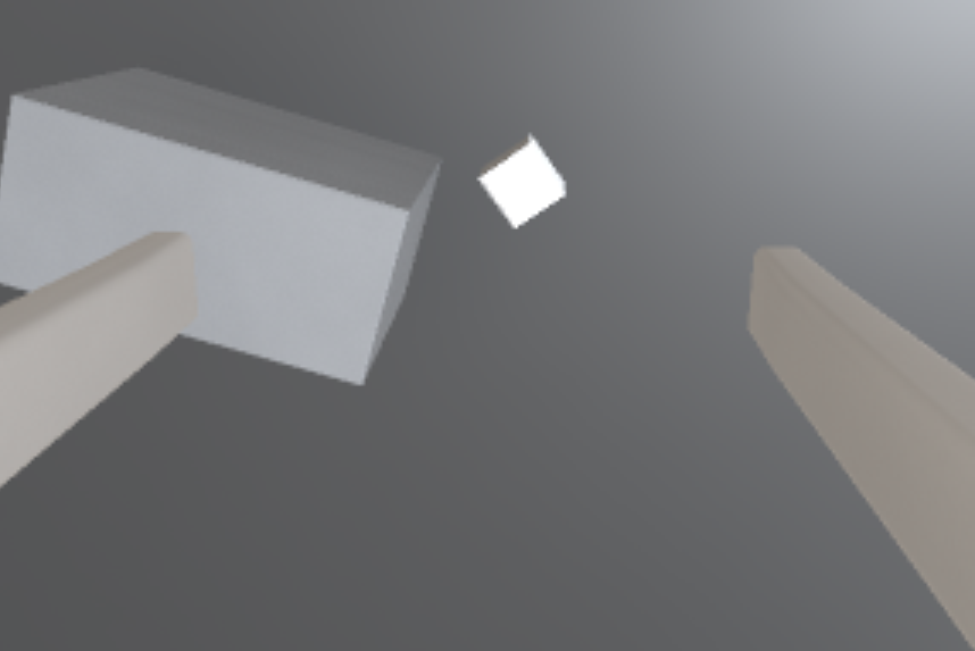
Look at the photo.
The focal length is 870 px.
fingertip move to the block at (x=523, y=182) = right: 1 cm, up: 0 cm, forward: 8 cm
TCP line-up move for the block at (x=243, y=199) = left: 5 cm, up: 1 cm
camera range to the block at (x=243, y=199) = 19 cm
